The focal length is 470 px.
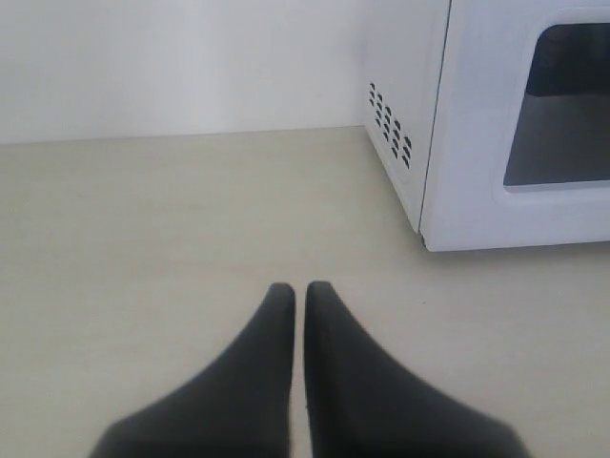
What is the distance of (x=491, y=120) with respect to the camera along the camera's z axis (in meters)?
0.247

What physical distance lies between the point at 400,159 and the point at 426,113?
0.061 meters

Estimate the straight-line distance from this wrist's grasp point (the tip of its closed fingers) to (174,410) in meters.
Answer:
0.062

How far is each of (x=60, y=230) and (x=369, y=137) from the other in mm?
284

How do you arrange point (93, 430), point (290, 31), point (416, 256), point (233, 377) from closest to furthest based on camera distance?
1. point (233, 377)
2. point (93, 430)
3. point (416, 256)
4. point (290, 31)

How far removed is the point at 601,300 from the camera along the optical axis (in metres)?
0.270

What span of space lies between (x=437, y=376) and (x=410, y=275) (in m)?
0.075

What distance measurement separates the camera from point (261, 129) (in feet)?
1.595

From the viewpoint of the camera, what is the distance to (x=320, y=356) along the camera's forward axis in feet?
0.288

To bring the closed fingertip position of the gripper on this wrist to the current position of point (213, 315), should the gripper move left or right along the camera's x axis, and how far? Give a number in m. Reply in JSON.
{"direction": "left", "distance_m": 0.053}

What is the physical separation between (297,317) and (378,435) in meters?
0.045

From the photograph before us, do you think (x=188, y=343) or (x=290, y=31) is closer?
(x=188, y=343)

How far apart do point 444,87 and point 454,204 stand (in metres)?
0.067

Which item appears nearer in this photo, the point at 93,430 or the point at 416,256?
the point at 93,430

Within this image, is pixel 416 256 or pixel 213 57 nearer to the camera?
pixel 416 256

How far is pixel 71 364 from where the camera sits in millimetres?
247

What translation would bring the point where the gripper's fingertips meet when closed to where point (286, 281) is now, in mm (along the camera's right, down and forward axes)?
(-12, 14, 173)

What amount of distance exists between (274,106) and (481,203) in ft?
0.853

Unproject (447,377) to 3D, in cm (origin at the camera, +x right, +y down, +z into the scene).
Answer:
(7.0, 8.2, 22.9)

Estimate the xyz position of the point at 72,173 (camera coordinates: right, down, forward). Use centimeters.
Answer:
(-20.9, -3.1, 42.9)

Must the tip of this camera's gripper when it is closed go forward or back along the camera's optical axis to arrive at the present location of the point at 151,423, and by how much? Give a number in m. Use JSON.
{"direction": "back", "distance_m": 0.063}

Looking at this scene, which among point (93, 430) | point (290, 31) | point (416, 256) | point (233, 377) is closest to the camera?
point (233, 377)

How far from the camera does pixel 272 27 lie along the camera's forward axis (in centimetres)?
43.2

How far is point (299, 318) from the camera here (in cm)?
10.4

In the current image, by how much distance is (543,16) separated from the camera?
0.221 meters

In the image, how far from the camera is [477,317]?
25.7 centimetres

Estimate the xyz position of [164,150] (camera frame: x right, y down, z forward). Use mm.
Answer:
(-136, -56, 461)
